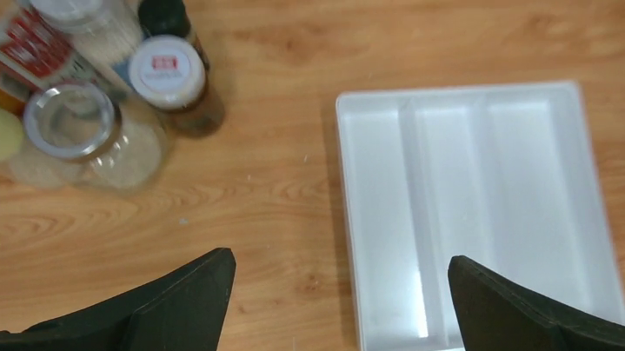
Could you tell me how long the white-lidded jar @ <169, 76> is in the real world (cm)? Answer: 10.2 centimetres
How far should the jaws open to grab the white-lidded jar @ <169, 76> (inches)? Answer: 2.2 inches
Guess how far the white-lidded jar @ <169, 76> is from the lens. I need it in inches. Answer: 12.6 inches
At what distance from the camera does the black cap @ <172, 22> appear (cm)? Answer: 32.0 centimetres
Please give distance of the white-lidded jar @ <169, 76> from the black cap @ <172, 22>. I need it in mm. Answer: 47 millimetres
